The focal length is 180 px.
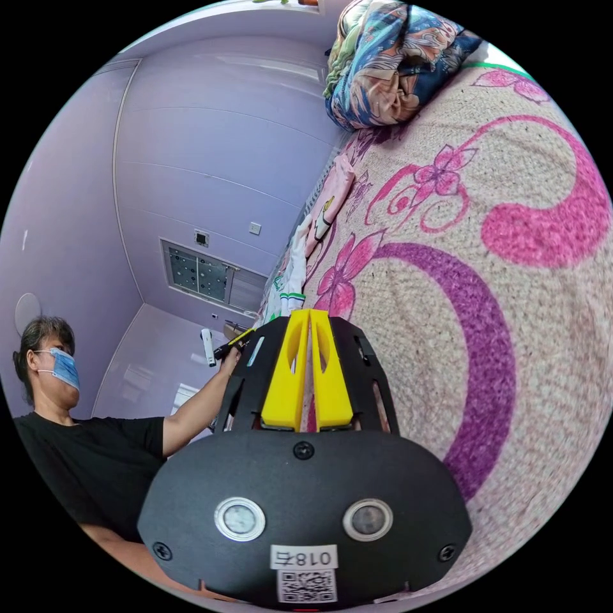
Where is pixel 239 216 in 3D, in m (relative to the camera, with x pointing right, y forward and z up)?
(-0.608, 1.407, 0.848)

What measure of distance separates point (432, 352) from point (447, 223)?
0.074 meters

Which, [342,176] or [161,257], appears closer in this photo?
[342,176]

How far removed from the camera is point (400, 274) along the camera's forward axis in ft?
0.348

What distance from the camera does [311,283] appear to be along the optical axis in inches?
12.05

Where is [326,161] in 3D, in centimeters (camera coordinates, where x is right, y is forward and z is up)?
(13.0, 100.5, 105.6)

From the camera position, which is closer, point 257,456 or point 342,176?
point 257,456

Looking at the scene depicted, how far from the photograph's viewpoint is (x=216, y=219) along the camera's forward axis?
1.424 meters

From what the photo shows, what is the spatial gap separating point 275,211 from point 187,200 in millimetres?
863

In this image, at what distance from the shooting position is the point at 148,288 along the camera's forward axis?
2.278m

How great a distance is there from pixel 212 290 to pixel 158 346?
1.510 metres

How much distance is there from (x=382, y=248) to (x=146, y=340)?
362.3 centimetres

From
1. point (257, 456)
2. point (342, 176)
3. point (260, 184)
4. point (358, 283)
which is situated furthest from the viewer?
point (260, 184)

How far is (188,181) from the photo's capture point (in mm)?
1105

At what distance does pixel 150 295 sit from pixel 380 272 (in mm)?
3631

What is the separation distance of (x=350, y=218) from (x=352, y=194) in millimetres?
72

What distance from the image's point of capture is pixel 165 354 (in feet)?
7.907

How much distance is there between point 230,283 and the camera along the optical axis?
211.7cm

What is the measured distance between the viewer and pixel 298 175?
3.624 feet

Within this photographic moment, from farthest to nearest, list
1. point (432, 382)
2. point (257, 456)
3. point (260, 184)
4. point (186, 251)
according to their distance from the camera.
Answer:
point (186, 251)
point (260, 184)
point (432, 382)
point (257, 456)

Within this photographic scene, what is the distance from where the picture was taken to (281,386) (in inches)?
2.74

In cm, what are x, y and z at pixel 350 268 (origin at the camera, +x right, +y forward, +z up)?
(4.3, 17.3, 4.4)
